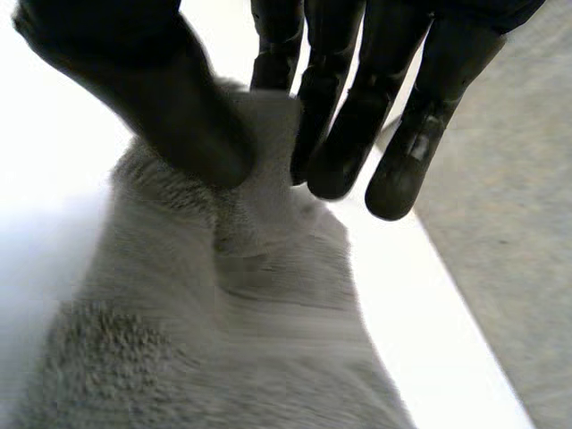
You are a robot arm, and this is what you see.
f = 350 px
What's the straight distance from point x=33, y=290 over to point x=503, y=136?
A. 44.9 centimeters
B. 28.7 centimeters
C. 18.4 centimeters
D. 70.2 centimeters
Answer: D
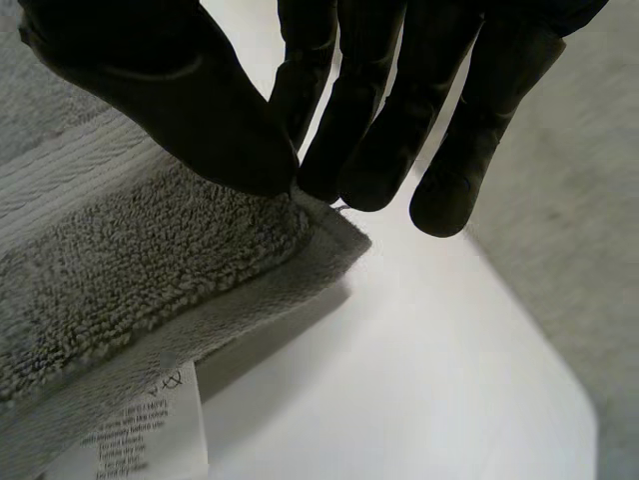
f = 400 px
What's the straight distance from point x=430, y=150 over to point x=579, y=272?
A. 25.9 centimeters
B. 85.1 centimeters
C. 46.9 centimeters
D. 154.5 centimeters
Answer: A
